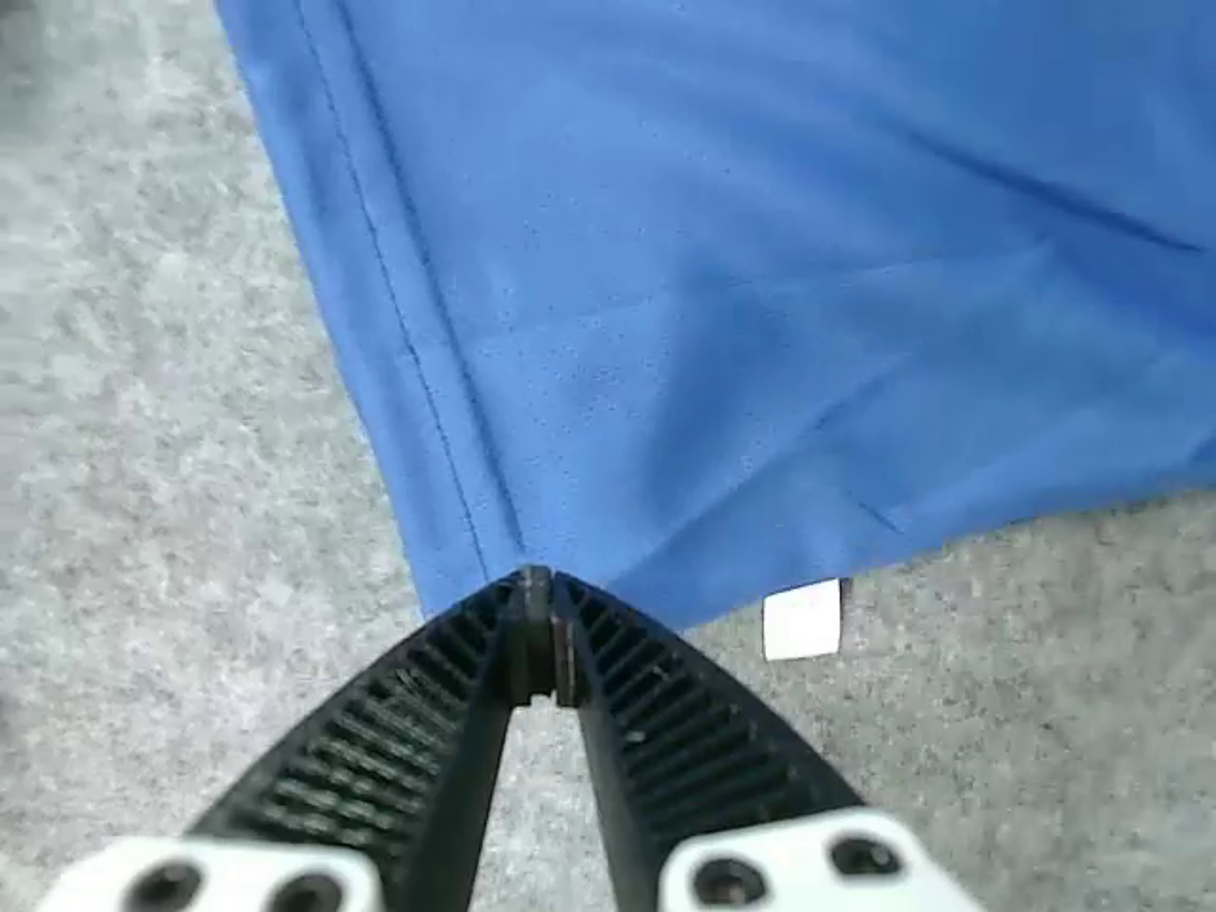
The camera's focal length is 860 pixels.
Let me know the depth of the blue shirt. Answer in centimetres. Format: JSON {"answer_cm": 15.2}
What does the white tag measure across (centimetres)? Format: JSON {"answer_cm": 1.5}
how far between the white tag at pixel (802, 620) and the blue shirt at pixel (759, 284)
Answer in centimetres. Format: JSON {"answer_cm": 6.4}
